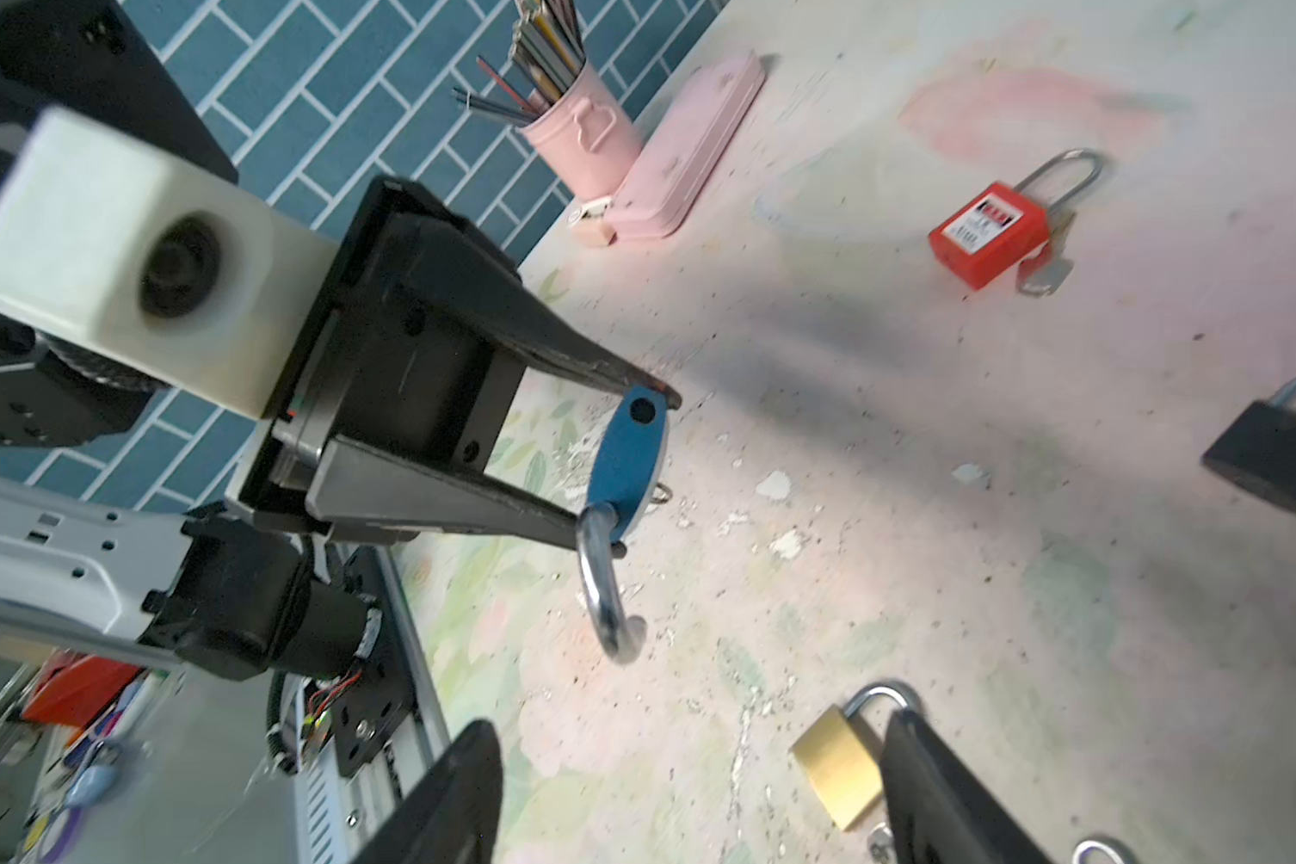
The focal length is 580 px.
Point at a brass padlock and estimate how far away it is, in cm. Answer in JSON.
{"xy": [837, 751], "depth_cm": 23.9}
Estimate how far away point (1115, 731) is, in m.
0.202
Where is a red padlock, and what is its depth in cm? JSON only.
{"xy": [998, 228], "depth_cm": 30.8}
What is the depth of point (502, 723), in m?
0.360
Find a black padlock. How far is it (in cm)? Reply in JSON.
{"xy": [1280, 454], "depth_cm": 20.6}
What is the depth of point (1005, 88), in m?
0.384
